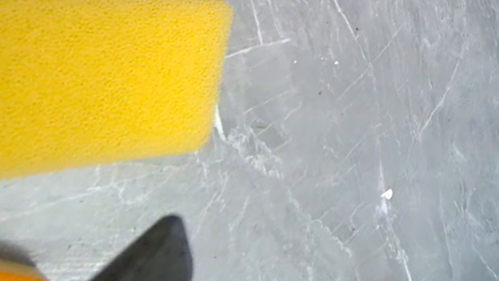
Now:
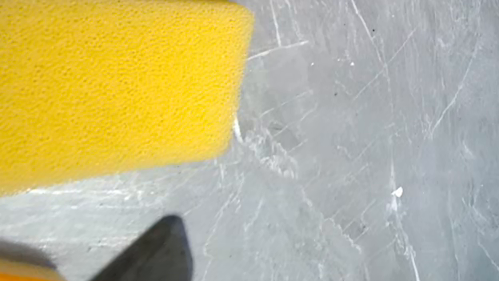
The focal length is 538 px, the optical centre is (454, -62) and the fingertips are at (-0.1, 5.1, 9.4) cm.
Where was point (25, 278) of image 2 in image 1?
[2, 273]
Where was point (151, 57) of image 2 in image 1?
[128, 48]
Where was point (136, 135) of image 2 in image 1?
[114, 127]
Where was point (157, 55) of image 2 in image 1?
[134, 46]
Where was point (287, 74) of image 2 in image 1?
[269, 72]
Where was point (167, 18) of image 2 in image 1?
[144, 10]
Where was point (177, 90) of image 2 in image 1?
[155, 82]
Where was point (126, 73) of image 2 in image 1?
[103, 64]
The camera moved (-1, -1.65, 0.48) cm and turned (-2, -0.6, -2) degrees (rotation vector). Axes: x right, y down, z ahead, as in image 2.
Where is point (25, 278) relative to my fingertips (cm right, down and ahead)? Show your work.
In image 1: (2, 273)
Lens distortion: small
Without the rotation = (2, 273) rotated by (2, 0.6, 2) degrees = (10, 229)
Shift in y = 229 - 278 = -49 px
Pixels from centre = 229 - (-62) = 291 px
Depth = (focal length * move down - pixels from centre * move ahead) / shift = (538 * (-1.65) - 291 * 0.48) / (-49) = (-887.7 - 139.68) / (-49) = -1027.38 / (-49) = 21.0 cm
Right of the camera: about -16.7 cm
Down from the camera: about 12.5 cm
Offset = (right, down, depth) - fingertips = (-16.7, 12.5, 21.0) - (-0.1, 5.1, 9.4) = (-16.6, 7.4, 11.6) cm
If I closed now, would that point be between the fingertips? no
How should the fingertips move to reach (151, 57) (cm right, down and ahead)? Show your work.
In image 1: (128, 48)
Lens distortion: small
Without the rotation = (128, 48) rotated by (2, 0.6, 2) degrees = (134, 17)
Shift in y = 17 - 57 = -40 px
Pixels from centre = 17 - (-62) = 79 px
Depth = (focal length * move down - pixels from centre * move ahead) / shift = (538 * (-1.65) - 79 * 0.48) / (-40) = (-887.7 - 37.92) / (-40) = -925.62 / (-40) = 23.1 cm
Right of the camera: about -13.0 cm
Down from the camera: about 4.8 cm
Offset = (right, down, depth) - fingertips = (-13.0, 4.8, 23.1) - (-0.1, 5.1, 9.4) = (-12.9, -0.3, 13.7) cm
If I closed now, would that point be between the fingertips? no
